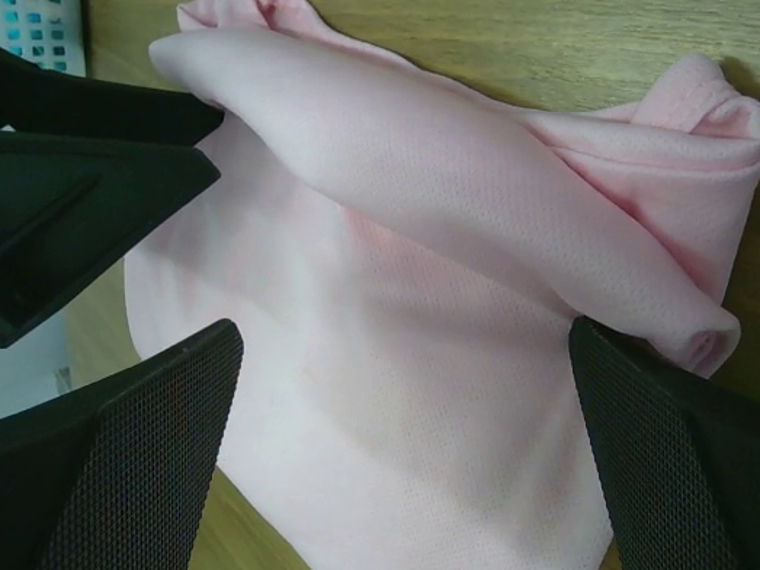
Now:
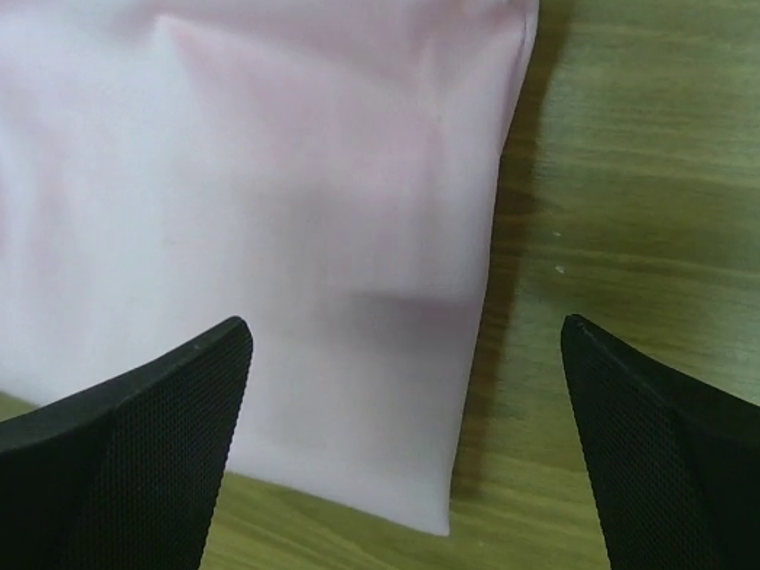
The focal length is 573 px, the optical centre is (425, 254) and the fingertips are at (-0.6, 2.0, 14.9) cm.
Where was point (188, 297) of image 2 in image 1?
[312, 426]
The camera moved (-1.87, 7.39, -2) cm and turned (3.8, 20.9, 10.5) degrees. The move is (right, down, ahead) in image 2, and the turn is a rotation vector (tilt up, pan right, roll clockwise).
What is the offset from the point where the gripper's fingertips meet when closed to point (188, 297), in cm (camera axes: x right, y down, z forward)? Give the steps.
Same point in image 1: (312, 426)
Lens distortion: small
Without the rotation = (312, 426) rotated by (-3.8, -20.9, -10.5) degrees = (107, 540)
Disparity in y = 540 - 297 = 243 px
Pixels from centre = 540 - 254 = 286 px
Depth = (focal length × move down - pixels from centre × move ahead) / disparity = (573 × 7.39 - 286 × (-2)) / 243 = (4234.47 - (-572)) / 243 = 4806.47 / 243 = 19.8 cm
Right of the camera = (x - centre x) × depth / focal length = (188 - 425) × 19.8 / 573 = -8.2 cm
Down from the camera = (y - centre y) × depth / focal length = (297 - 254) × 19.8 / 573 = 1.5 cm
From the fingertips = (right, down, depth) - fingertips = (-8.2, 1.5, 19.8) - (-0.6, 2.0, 14.9) = (-7.6, -0.5, 4.9) cm
Between the fingers? no
